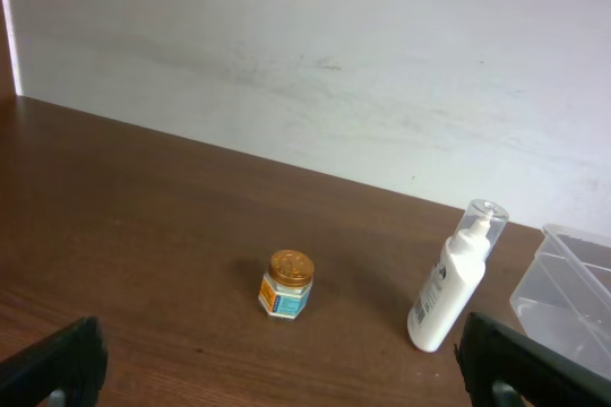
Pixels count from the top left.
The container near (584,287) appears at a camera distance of 304 mm.
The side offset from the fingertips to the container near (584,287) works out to 249 mm right.
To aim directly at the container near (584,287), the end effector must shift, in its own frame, down.
